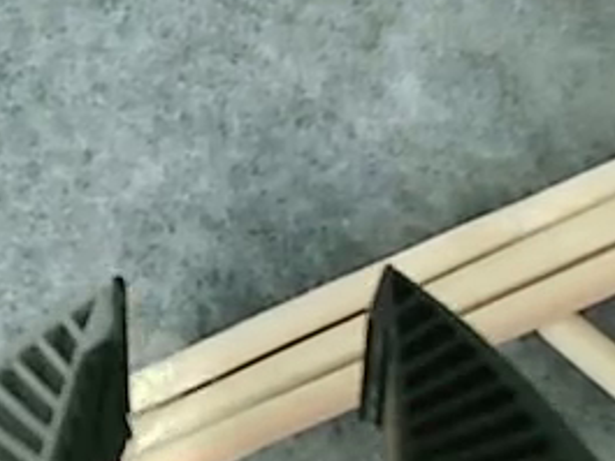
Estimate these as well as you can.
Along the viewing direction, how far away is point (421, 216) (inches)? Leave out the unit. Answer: 6.2
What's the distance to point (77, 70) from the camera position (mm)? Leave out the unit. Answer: 157
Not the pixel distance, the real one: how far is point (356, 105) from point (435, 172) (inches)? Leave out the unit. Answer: 0.6
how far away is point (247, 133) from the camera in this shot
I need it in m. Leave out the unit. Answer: 0.157
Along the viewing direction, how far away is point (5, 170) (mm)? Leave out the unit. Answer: 157
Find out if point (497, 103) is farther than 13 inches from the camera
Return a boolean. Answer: False
